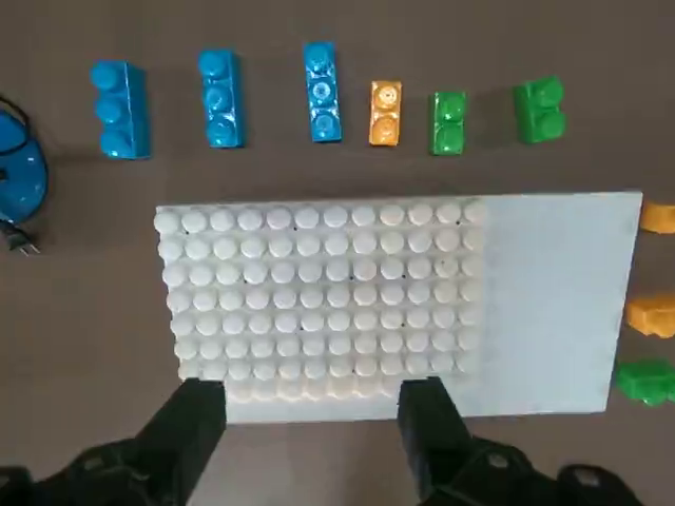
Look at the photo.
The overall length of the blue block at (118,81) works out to 3.8 in.
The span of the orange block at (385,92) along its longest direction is 2.4 in.
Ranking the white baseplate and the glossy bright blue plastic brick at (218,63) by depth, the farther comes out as the white baseplate.
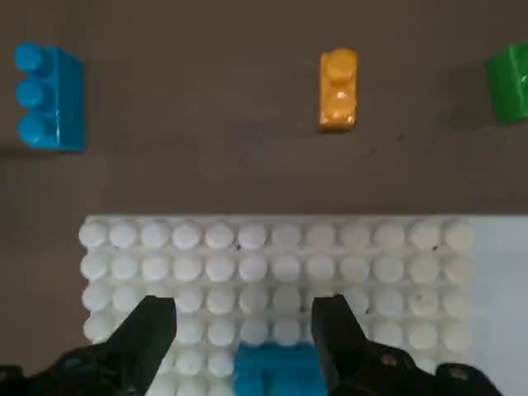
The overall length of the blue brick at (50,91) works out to 3.7 in.
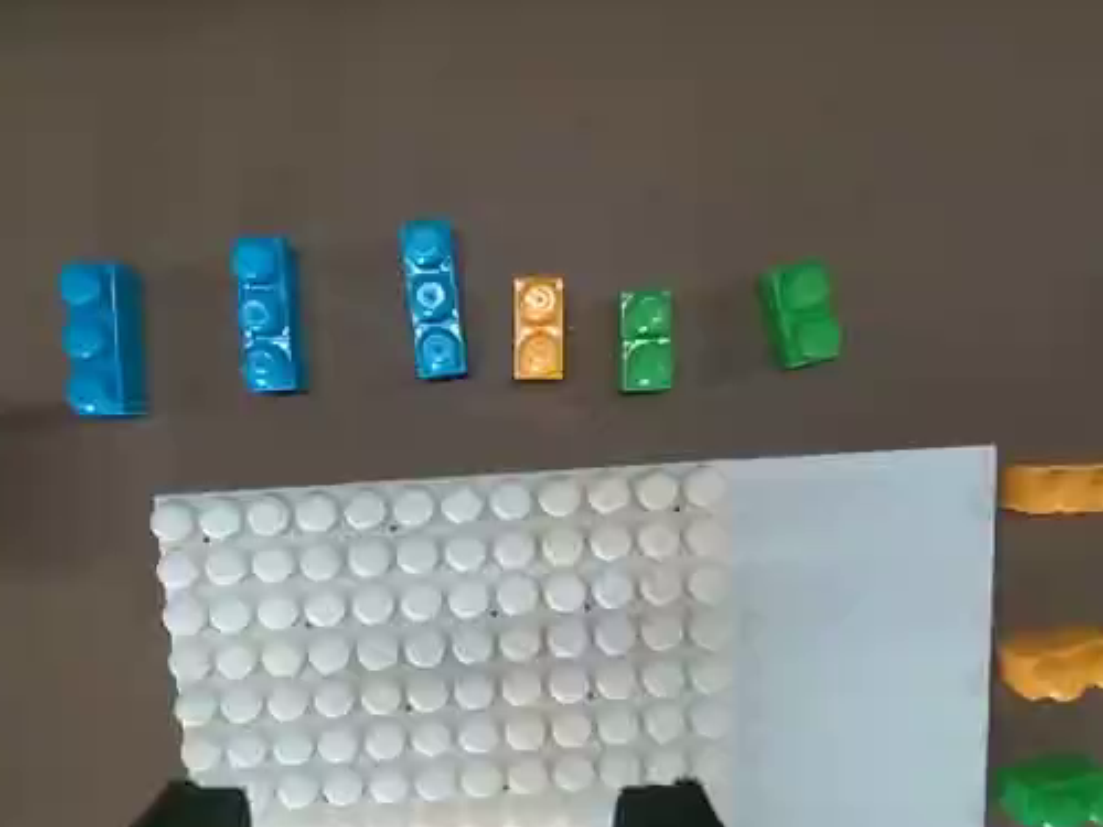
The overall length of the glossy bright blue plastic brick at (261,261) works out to 3.6 in.
